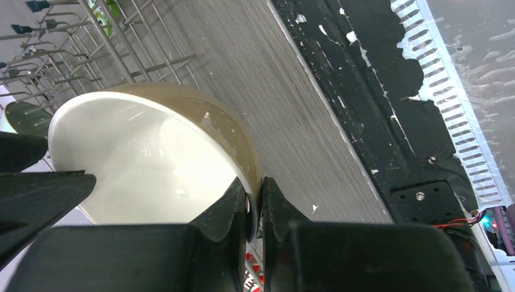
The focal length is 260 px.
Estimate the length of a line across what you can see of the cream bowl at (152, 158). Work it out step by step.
True span ≈ 10.7 cm
Edge pixels: (50, 153), (256, 153)
Apparent span = 256 - 50 = 206 px
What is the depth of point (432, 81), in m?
0.281
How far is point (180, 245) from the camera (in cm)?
3.2
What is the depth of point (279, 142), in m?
0.402
